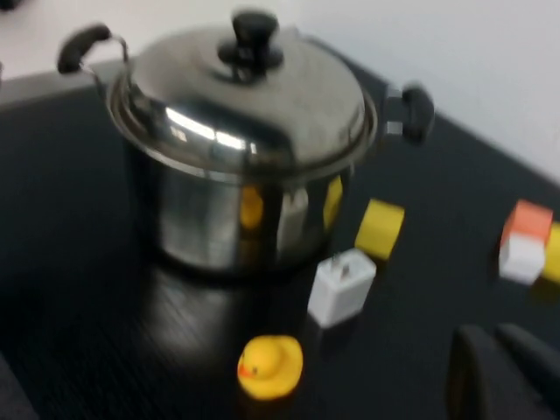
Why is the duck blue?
It isn't blue; it's yellow.

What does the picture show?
A lidded metal cooking vessel on a dark tabletop with a toy duck and some small colored blocks.

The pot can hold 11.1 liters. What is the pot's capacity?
11.1 liters

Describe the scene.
A shiny metal pot with a lid and dark handles stands on a dark surface. Near it are a yellow rubber duck, a small white block and a yellow block, with more orange, white and yellow blocks at the right. A pale wall is behind, and a blurry dark shape shows in the lower right corner.

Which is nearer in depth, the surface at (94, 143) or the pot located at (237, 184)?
That would be the pot located at (237, 184).

